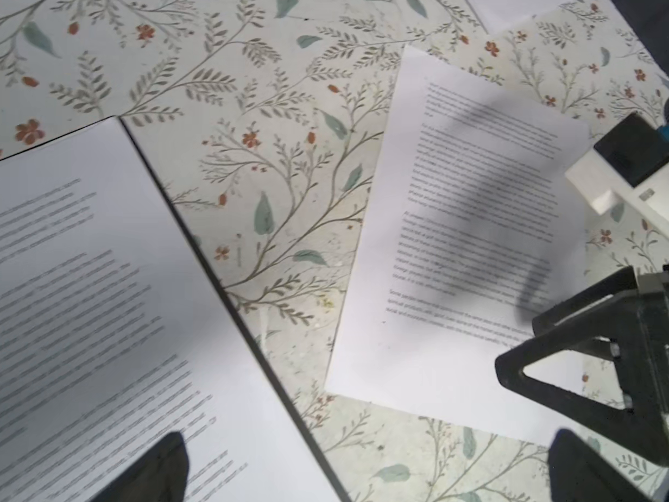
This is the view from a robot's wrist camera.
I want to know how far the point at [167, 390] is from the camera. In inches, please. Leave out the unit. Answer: 9.4
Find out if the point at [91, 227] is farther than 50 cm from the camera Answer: no
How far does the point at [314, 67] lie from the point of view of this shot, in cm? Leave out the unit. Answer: 31.8
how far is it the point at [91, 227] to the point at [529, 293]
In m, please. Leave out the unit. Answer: 0.332
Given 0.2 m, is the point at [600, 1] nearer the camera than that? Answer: no
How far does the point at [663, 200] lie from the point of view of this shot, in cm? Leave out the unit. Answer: 17.1
